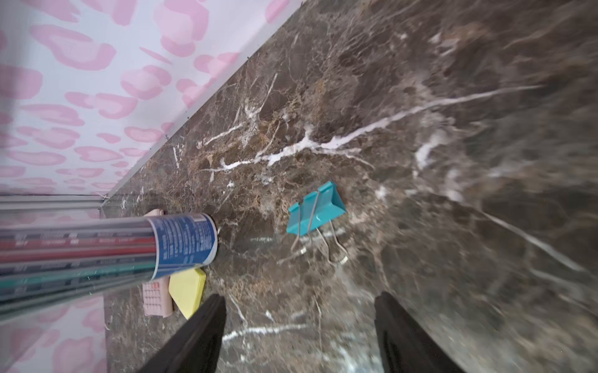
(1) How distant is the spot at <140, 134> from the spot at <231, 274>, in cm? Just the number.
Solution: 32.9
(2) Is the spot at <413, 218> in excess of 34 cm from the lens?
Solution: no
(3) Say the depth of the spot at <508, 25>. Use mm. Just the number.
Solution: 119
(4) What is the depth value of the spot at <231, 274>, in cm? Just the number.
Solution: 25.5
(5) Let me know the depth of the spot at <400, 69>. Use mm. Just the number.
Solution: 151
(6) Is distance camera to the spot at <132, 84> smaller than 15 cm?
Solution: no
